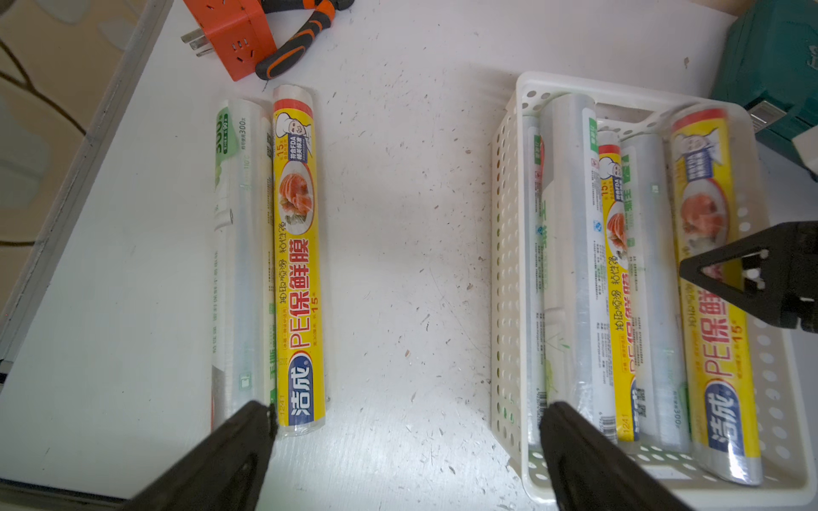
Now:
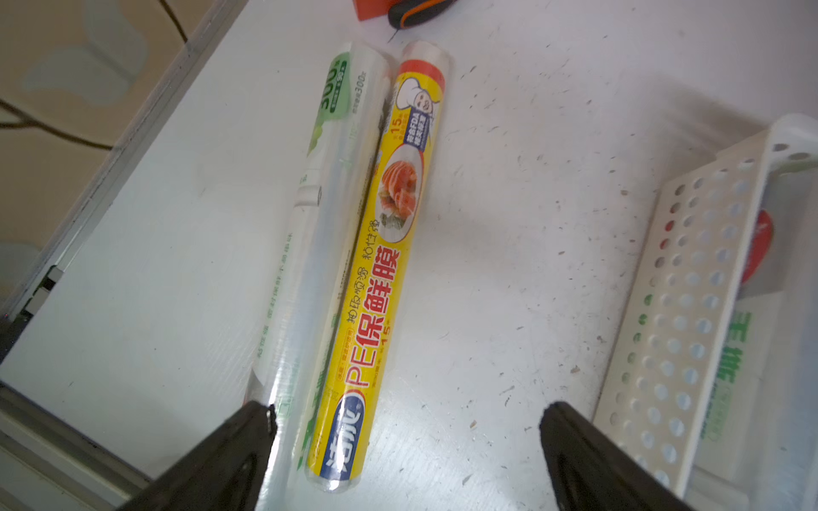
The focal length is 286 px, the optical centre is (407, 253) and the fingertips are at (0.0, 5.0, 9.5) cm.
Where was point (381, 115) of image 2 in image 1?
[268, 146]
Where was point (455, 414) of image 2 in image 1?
[391, 351]
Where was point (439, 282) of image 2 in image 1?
[352, 256]
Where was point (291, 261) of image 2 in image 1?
[221, 271]
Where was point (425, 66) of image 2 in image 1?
[291, 102]
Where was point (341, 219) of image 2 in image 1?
[254, 229]
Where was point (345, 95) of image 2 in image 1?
[232, 138]
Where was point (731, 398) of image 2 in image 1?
[547, 257]
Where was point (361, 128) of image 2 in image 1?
[253, 159]
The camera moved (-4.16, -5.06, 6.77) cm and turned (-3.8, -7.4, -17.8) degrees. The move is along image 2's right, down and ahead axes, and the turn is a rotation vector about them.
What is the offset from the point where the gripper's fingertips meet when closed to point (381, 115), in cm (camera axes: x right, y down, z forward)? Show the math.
In image 1: (268, 146)
Lens distortion: small, but non-square pixels can throw off triangulation
Estimated depth ≈ 21.9 cm
Right of the camera ≈ -2.0 cm
Down from the camera ≈ -9.9 cm
Offset = (right, down, depth) - fingertips = (-2.0, -9.9, 21.9) - (0.0, 5.0, 9.5) = (-2.0, -14.9, 12.4) cm
Between the fingers? no
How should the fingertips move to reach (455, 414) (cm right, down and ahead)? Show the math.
In image 1: (391, 351)
Lens distortion: small
Corrected for the turn = (391, 351) rotated by (3.8, 7.4, 17.8) degrees = (402, 326)
Parallax in y = 326 - 414 = -88 px
Pixels from centre = 326 - 253 = 73 px
Depth = (focal length × move down - pixels from centre × move ahead) / parallax = (286 × (-5.06) - 73 × 6.77) / (-88) = (-1447.16 - 494.21) / (-88) = -1941.37 / (-88) = 22.1 cm
Right of the camera ≈ 3.7 cm
Down from the camera ≈ 11.7 cm
Offset = (right, down, depth) - fingertips = (3.7, 11.7, 22.1) - (0.0, 5.0, 9.5) = (3.7, 6.7, 12.6) cm
Between the fingers? no
